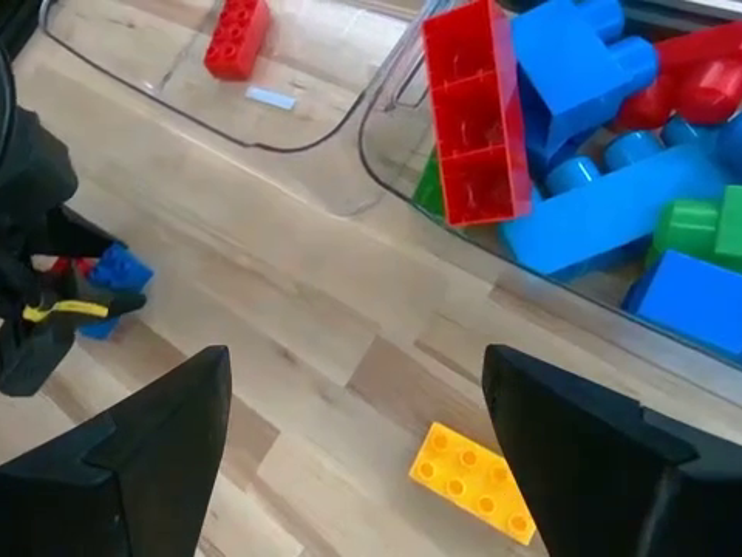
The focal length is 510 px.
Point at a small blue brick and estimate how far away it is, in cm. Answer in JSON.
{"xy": [600, 217], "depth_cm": 25.4}
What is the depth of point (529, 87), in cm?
25.7
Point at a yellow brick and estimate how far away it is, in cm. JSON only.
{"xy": [458, 469], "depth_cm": 26.0}
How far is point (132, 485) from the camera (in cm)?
6.2
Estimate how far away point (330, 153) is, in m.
0.36
